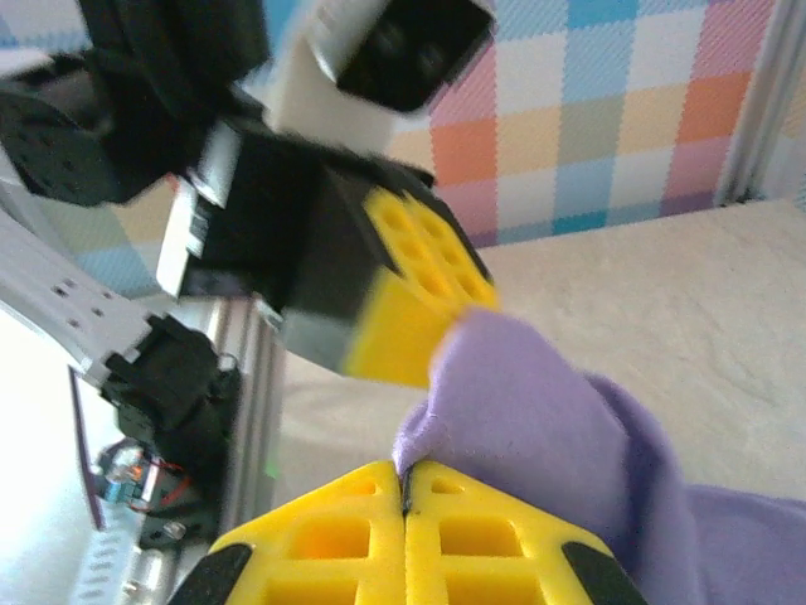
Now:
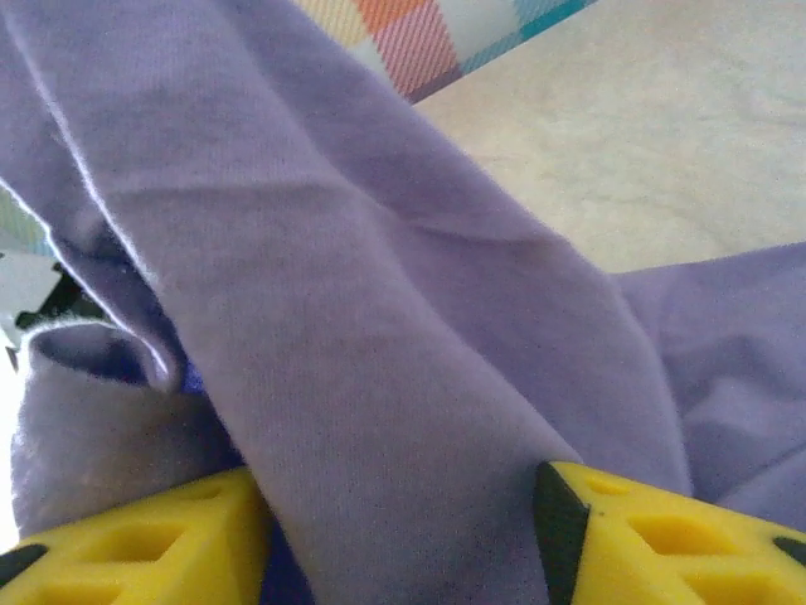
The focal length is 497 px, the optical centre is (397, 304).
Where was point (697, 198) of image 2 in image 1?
[666, 424]
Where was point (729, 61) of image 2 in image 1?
[708, 319]
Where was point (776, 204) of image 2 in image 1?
[723, 451]
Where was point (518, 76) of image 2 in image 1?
[545, 264]
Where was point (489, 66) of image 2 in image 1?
[523, 245]
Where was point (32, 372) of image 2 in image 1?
moved
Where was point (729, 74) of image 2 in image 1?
[706, 330]
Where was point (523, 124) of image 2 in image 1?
[542, 308]
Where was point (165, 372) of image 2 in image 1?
moved
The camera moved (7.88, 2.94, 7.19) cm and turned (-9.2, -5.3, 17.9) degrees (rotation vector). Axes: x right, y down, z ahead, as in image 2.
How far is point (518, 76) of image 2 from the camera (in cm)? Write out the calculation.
Match in image 1: (545, 264)
Lens distortion: small
Without the rotation = (545, 264) rotated by (9.2, 5.3, -17.9) degrees = (568, 126)
Disparity in x = 568 − 518 = 50 px
Pixels from centre = 568 − 397 = 171 px
Depth = (focal length × move right − pixels from centre × move ahead) ÷ disparity = (497 × 7.88 − 171 × 7.19) ÷ 50 = (3916.36 − 1229.49) ÷ 50 = 2686.87 ÷ 50 = 53.7 cm
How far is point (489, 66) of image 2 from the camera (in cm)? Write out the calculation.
Match in image 1: (523, 245)
Lens distortion: small
Without the rotation = (523, 245) rotated by (9.2, 5.3, -17.9) degrees = (540, 114)
Disparity in x = 540 − 489 = 51 px
Pixels from centre = 540 − 397 = 143 px
Depth = (focal length × move right − pixels from centre × move ahead) ÷ disparity = (497 × 7.88 − 143 × 7.19) ÷ 51 = (3916.36 − 1028.17) ÷ 51 = 2888.19 ÷ 51 = 56.6 cm
